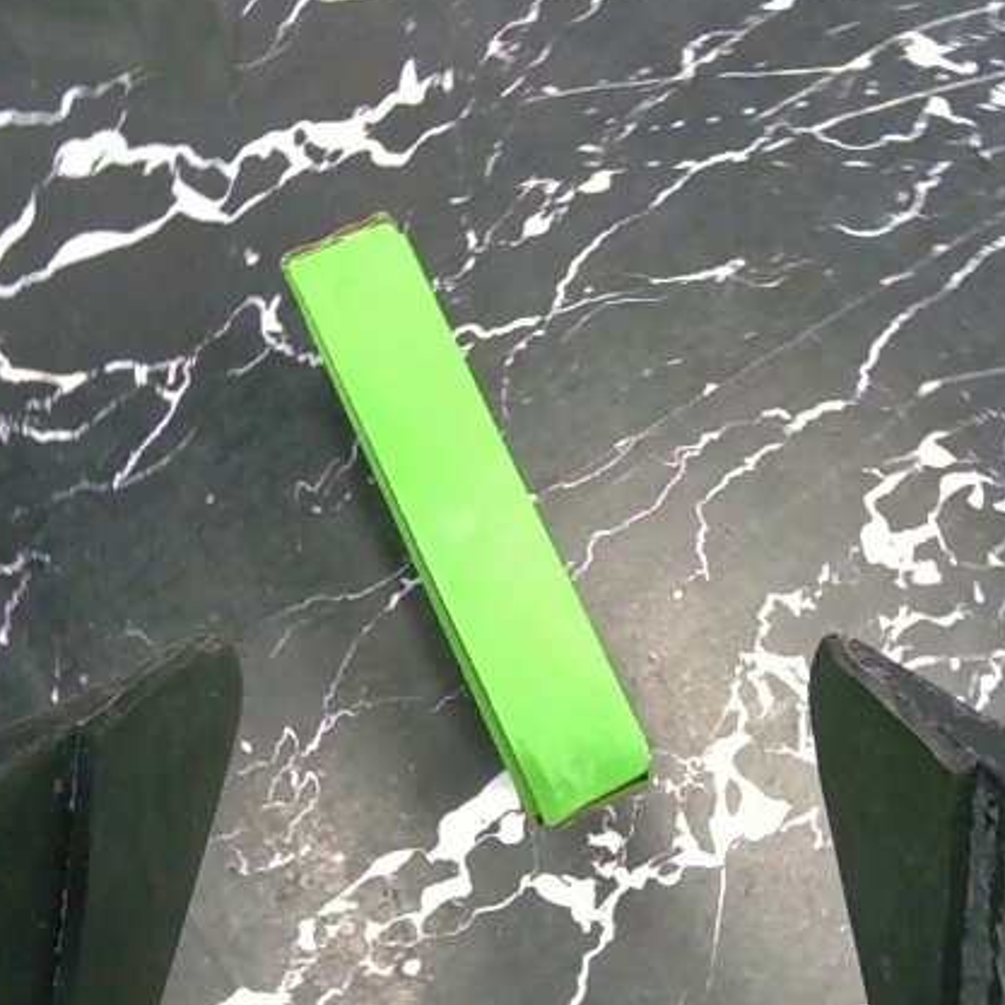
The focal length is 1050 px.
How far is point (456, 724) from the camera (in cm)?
28.0
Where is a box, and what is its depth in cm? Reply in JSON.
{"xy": [466, 524], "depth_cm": 20.5}
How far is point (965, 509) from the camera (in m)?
0.293
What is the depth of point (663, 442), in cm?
29.3
